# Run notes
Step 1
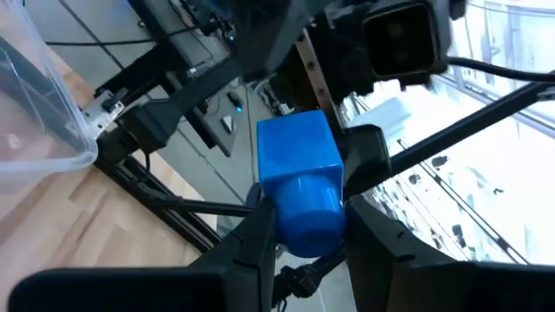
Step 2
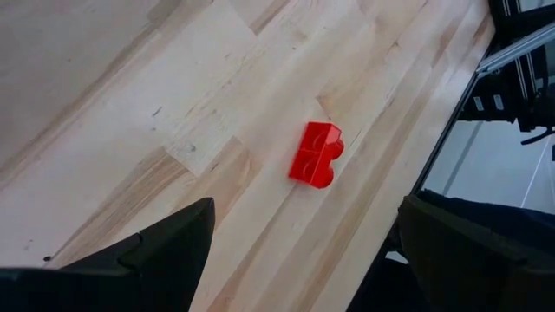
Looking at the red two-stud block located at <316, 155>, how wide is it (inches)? 1.5
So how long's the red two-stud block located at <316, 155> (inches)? 2.5
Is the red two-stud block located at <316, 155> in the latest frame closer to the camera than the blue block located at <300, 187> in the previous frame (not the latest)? No.
